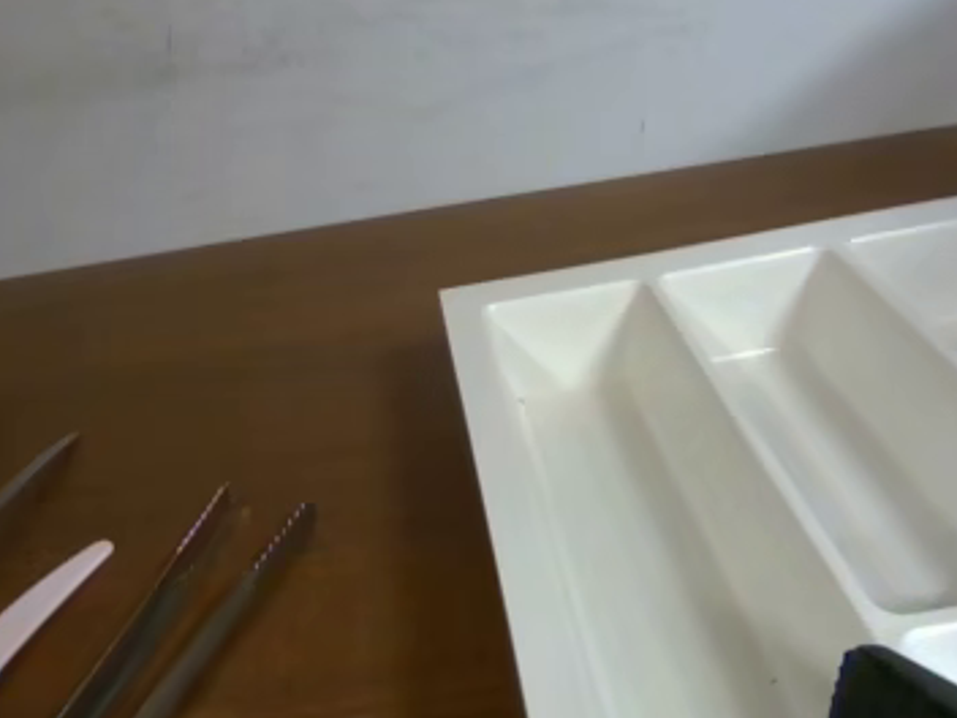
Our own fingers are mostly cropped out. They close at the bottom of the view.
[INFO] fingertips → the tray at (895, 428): 0.321 m
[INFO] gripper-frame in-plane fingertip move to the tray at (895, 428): 0.191 m right, 0.098 m down
